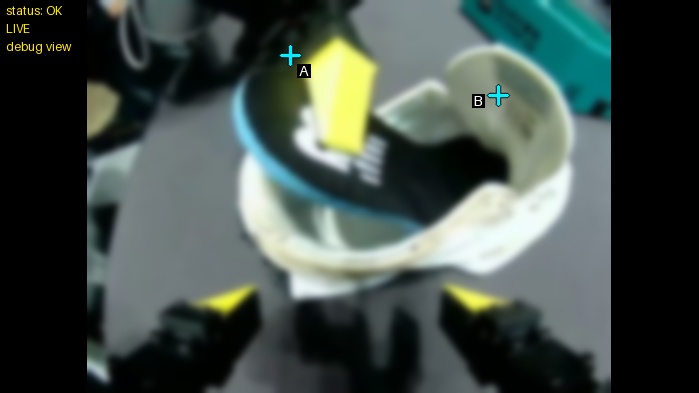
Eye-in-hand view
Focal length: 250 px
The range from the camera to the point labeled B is 107 millimeters.
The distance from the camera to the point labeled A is 108 millimeters.
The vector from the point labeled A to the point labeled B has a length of 106 millimeters.
